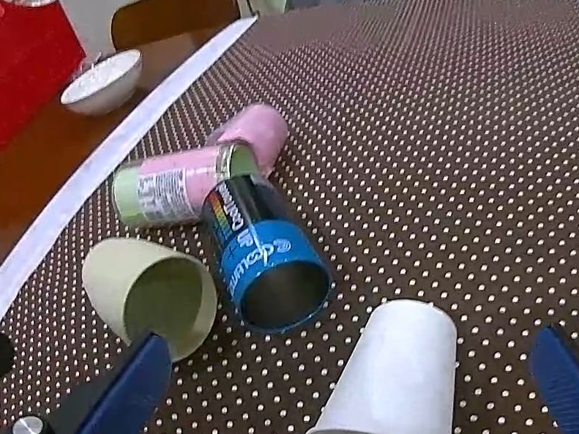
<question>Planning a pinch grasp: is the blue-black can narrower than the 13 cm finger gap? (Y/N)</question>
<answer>Y.</answer>
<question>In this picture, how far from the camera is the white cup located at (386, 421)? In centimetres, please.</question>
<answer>18.4</answer>
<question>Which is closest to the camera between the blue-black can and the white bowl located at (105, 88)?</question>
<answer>blue-black can</answer>
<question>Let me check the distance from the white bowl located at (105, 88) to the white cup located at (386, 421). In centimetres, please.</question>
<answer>70.9</answer>
